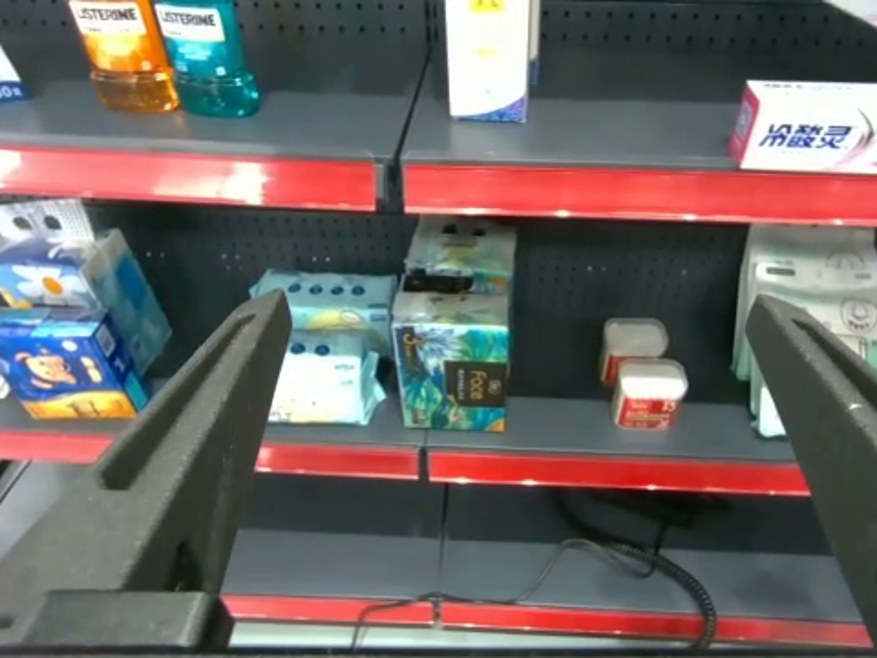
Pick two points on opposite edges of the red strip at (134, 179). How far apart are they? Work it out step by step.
Real size ≈ 4.1 cm
Opposite edges: (134, 199), (136, 150)
Size in the image = √((136 − 134)² + (199 − 150)²) = 49 px
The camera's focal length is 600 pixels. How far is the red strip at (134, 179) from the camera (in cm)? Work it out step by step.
Depth = focal length × real size ÷ size in the image = 600 × 4.1 ÷ 49 = 50.2 cm
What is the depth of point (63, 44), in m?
0.686
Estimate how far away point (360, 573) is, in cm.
99.4
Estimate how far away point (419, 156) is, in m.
0.494
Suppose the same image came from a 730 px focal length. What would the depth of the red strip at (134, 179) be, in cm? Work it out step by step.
Depth = focal length × real size ÷ size in the image = 730 × 4.1 ÷ 49 = 61.1 cm
